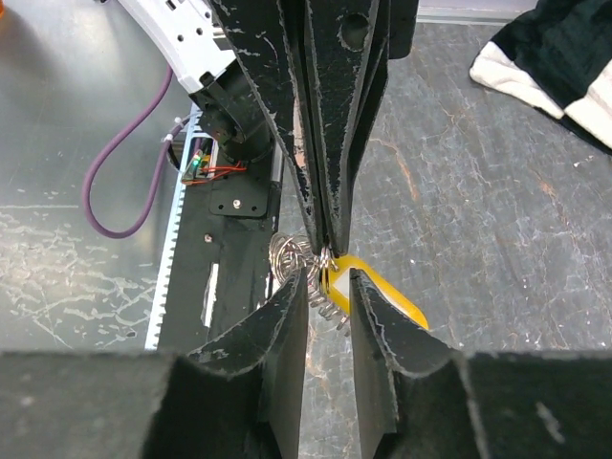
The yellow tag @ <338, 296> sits 1.4 centimeters from the gripper's fingertips.
